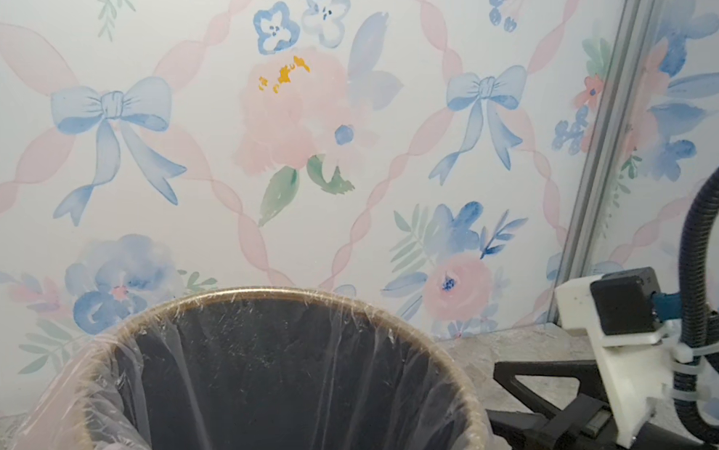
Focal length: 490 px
> Depth-wise, the surface at column 18, row 211 or the surface at column 650, row 361: which comes first?
the surface at column 650, row 361
> distance camera the surface at column 115, row 172
No need to be exact.
22 inches
> I need to know: is the surface at column 237, row 28 over 10 inches from the camera? Write 1 for yes and 0 for no.
1
> what depth is the surface at column 19, row 177 at
No need to be exact.
20 inches
> ok so the surface at column 251, row 360 and the surface at column 28, row 208, which one is further away from the camera in this shot
the surface at column 28, row 208
> How far would I have to move to get from the surface at column 650, row 361 to the surface at column 19, row 177 in a straight line? No need to be exact.
24 inches
> Estimate, in the real 3D scene, the distance from the surface at column 18, row 211 to the surface at column 237, row 28. No need to be exact.
13 inches
